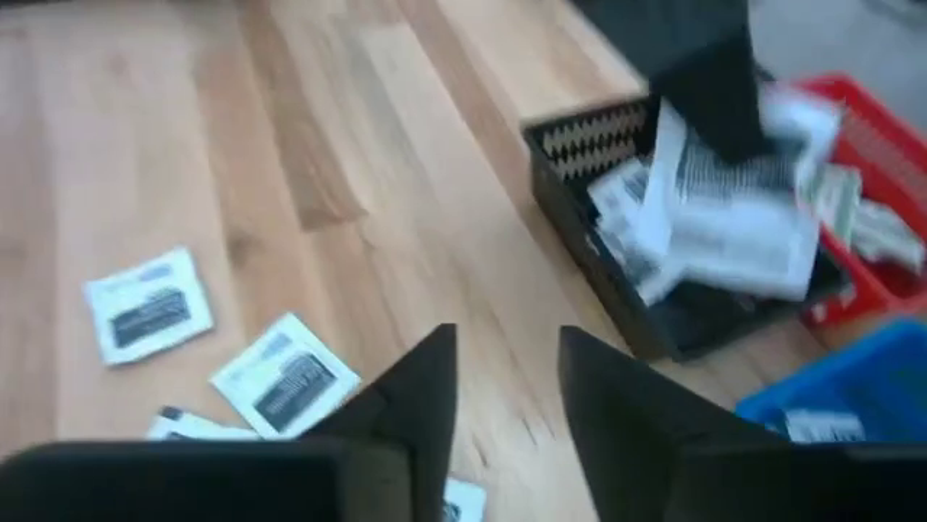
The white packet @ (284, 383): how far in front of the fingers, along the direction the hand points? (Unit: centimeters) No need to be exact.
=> 10 centimeters
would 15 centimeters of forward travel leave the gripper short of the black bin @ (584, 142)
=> Yes
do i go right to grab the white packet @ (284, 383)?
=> No
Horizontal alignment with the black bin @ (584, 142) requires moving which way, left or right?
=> Right
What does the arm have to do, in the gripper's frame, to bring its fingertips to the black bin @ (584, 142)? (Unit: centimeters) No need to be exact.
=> Right by 6 centimeters, up by 2 centimeters, forward by 21 centimeters
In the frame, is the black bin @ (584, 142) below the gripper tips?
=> No
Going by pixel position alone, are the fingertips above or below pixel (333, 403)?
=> Above
